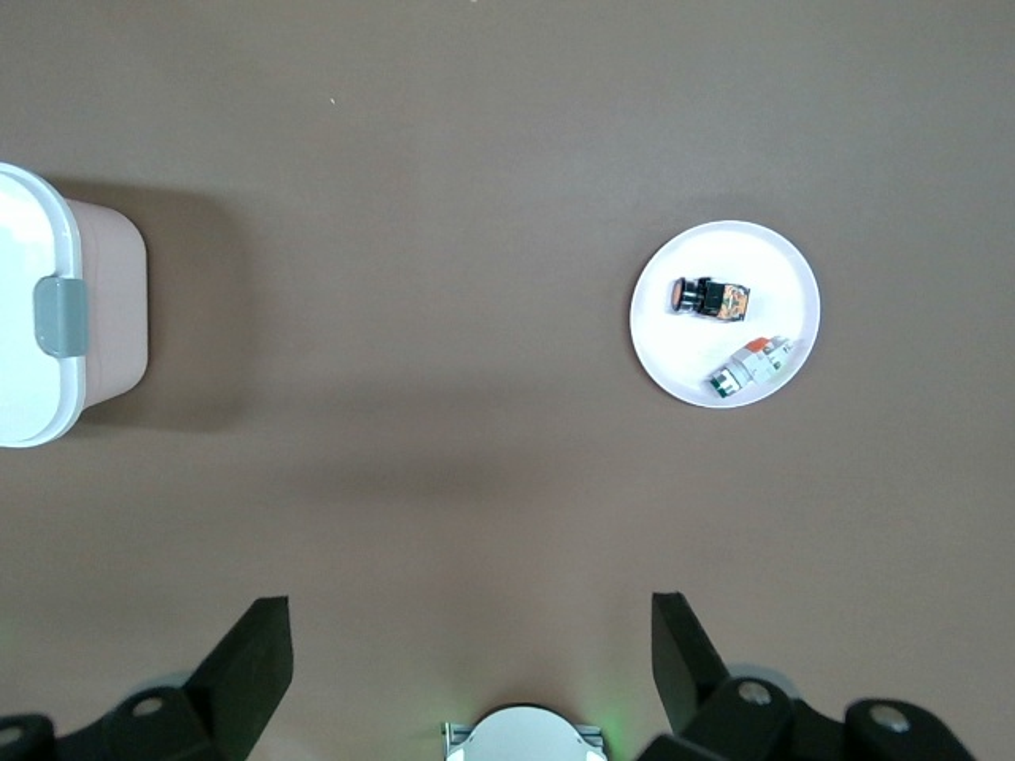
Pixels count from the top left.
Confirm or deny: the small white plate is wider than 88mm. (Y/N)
Y
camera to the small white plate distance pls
624mm
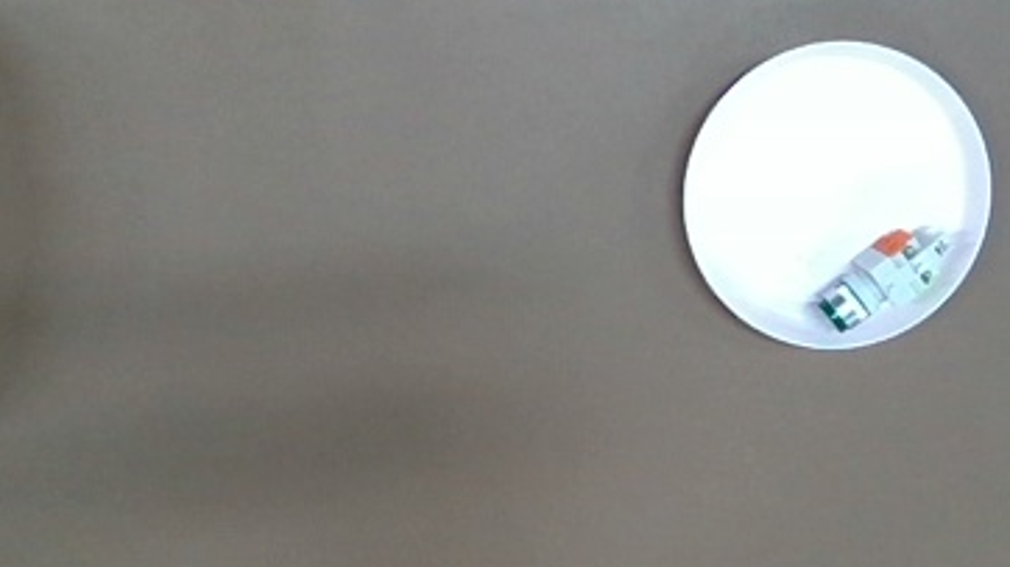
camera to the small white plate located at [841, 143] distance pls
652mm
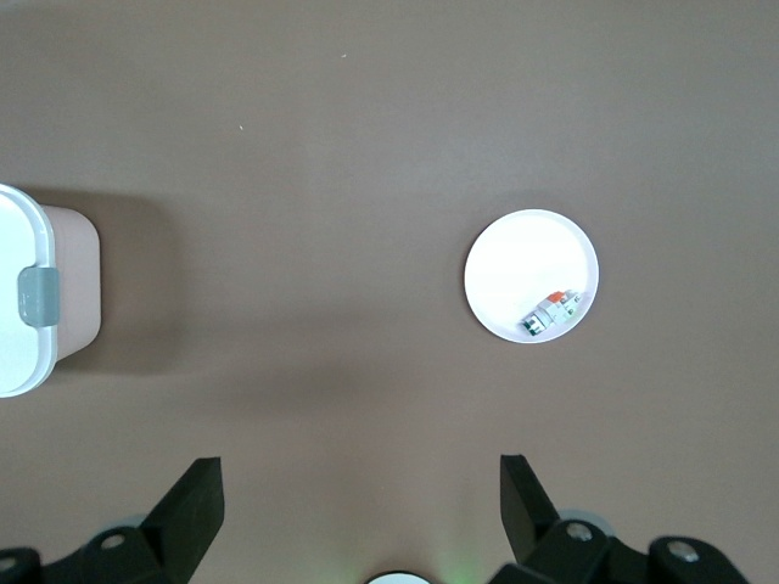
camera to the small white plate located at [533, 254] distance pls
653mm
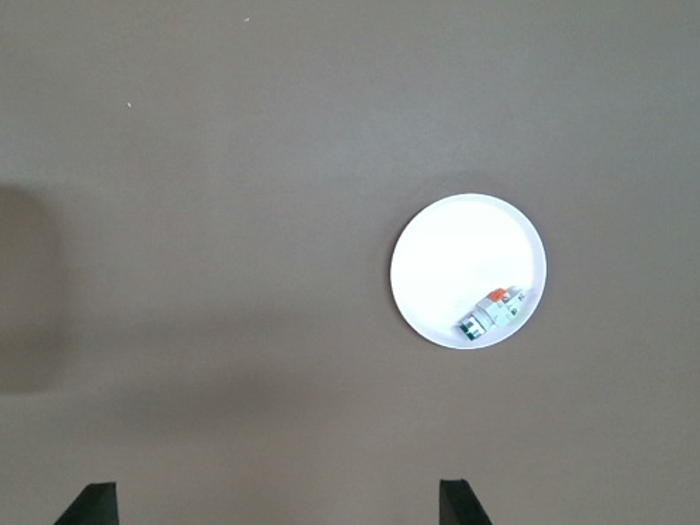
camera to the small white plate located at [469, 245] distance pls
651mm
